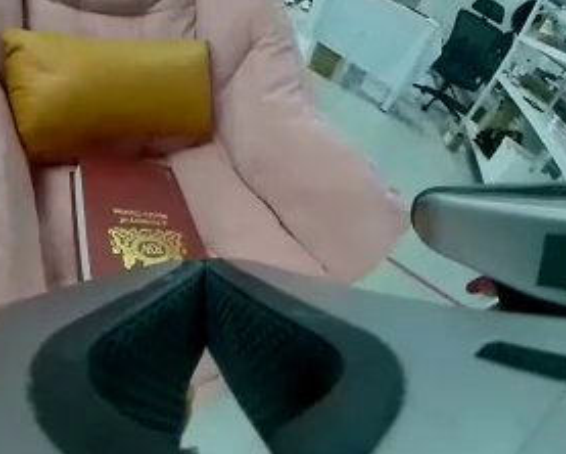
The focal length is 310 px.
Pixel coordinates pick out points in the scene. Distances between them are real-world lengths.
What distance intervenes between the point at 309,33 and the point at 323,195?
211.1 cm

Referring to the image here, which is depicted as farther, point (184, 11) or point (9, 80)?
point (184, 11)

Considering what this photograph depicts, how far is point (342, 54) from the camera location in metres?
2.08

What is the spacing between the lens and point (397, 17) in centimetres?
178.9

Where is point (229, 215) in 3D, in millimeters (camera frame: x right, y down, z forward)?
(-86, -16, 517)

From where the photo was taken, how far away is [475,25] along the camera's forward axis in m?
2.47

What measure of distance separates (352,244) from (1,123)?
49.4 centimetres

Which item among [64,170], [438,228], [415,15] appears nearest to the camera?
[438,228]

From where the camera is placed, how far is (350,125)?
78.27 inches

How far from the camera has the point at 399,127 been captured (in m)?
2.27

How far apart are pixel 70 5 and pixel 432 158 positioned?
231.1 centimetres

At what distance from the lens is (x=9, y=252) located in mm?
210

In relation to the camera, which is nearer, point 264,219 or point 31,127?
point 31,127

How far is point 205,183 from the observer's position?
0.53 m

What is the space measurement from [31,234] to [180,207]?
21.8 centimetres

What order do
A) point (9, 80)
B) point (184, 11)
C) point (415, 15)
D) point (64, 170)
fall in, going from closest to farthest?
point (9, 80) < point (64, 170) < point (184, 11) < point (415, 15)

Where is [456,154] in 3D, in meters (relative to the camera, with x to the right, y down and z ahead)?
(1.387, -0.482, 2.380)

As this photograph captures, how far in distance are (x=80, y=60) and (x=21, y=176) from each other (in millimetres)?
176

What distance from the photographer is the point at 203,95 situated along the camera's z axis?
48.6 cm

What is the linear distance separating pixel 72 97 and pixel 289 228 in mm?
377

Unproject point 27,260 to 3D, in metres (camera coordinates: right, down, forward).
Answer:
(-0.239, 0.052, 0.247)

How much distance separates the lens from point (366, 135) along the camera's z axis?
6.506ft

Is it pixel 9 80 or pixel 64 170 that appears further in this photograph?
pixel 64 170
